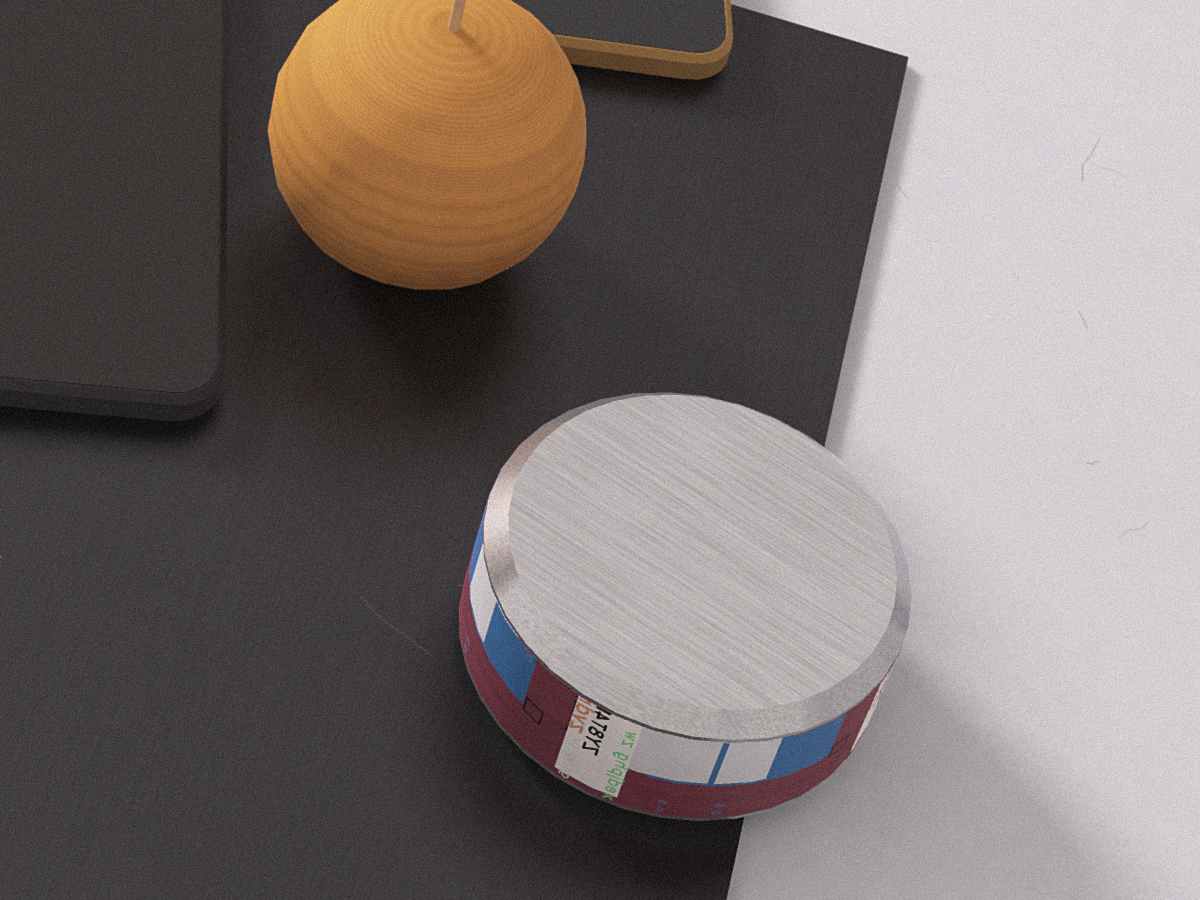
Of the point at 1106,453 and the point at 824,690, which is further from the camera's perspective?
the point at 1106,453

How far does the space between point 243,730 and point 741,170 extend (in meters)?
0.199

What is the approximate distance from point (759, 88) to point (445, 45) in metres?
0.122

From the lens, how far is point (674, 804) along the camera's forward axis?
709 millimetres

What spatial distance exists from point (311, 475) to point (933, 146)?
0.187m

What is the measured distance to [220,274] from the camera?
773mm

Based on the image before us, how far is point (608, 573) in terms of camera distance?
708 millimetres

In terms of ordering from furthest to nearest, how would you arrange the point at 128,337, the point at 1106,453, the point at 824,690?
1. the point at 1106,453
2. the point at 128,337
3. the point at 824,690

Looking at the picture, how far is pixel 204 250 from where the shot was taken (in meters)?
0.776

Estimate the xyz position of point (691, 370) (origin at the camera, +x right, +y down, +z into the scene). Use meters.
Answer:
(0.020, -0.017, 0.794)

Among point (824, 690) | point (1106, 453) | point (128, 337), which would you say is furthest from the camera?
point (1106, 453)

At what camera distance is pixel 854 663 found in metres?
0.706

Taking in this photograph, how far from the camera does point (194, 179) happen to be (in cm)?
78.8

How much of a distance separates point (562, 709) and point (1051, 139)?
23.6cm

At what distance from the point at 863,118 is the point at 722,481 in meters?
0.156

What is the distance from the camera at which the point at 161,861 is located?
0.687m

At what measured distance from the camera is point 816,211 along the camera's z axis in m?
0.833

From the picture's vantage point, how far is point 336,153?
752 millimetres

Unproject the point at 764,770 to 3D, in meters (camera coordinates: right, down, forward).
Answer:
(0.031, 0.061, 0.705)

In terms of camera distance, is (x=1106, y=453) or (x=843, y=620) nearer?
(x=843, y=620)

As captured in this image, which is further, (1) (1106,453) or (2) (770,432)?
(1) (1106,453)

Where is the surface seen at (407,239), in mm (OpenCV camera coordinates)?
(-39, -43, 757)

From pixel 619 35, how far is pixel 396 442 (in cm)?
13.1
